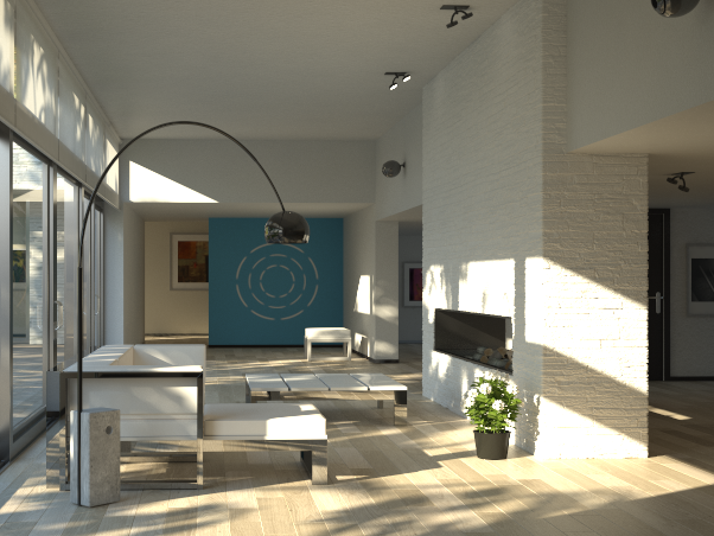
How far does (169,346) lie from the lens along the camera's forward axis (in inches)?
303

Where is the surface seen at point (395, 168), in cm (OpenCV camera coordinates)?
(44, -114, 1223)

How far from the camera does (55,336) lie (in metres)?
8.25

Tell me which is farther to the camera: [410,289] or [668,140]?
[410,289]

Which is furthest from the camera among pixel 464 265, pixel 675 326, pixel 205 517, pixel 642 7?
pixel 675 326

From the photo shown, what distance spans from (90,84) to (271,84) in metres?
1.76

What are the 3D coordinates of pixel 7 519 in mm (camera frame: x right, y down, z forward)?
(-1654, 1196, 4862)

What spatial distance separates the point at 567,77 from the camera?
6829mm

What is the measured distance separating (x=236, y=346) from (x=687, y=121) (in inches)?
503

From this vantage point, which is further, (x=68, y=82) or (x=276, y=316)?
(x=276, y=316)

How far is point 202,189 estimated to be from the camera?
14.2 metres

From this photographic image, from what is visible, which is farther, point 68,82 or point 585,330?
point 68,82

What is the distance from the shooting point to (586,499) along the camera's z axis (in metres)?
5.56

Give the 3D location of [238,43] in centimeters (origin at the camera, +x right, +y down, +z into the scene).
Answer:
(-95, -181, 845)

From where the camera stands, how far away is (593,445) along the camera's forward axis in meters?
6.84

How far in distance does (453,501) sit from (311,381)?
333 cm

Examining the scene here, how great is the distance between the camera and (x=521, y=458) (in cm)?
682

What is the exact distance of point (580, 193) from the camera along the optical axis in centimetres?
686

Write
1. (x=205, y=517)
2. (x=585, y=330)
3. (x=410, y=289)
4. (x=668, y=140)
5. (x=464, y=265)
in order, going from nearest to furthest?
(x=205, y=517) → (x=668, y=140) → (x=585, y=330) → (x=464, y=265) → (x=410, y=289)

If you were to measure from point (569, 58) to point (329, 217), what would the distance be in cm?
1113

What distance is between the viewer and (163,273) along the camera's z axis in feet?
69.6

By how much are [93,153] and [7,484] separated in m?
5.71

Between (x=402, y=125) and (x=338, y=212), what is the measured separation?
421 cm
